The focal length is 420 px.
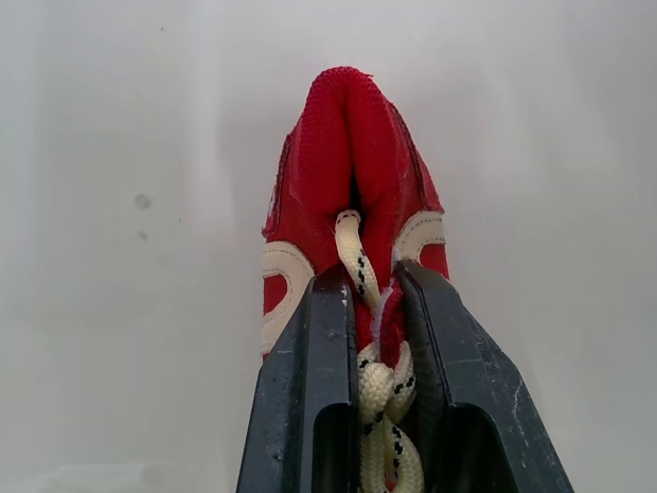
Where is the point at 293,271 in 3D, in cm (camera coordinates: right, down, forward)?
(-0.8, 0.6, 10.0)

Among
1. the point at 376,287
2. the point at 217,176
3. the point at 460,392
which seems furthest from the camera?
the point at 217,176

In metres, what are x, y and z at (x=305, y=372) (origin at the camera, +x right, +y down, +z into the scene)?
(-0.003, 0.019, 0.063)

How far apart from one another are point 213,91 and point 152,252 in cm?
5.3

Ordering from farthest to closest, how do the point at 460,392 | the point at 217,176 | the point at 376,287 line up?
the point at 217,176
the point at 376,287
the point at 460,392

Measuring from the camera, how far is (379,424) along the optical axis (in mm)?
70

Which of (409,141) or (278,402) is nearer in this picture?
(278,402)

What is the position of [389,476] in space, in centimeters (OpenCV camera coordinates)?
(1.0, 3.8, 6.8)

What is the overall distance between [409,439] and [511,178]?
8.4 centimetres

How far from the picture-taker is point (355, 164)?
98 mm

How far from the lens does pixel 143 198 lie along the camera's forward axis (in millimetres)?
127

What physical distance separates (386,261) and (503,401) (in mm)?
38

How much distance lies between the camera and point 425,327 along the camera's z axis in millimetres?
70

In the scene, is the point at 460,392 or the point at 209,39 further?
the point at 209,39

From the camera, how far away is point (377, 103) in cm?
9.6

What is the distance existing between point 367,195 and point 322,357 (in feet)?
0.144

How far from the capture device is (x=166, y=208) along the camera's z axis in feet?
0.411

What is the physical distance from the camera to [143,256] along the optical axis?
0.123 meters

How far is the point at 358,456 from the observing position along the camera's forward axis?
66 millimetres

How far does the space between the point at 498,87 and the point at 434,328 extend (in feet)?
0.301

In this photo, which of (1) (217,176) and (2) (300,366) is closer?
(2) (300,366)

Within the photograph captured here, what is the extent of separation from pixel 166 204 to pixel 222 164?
20 millimetres

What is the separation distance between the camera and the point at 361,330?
0.079 meters
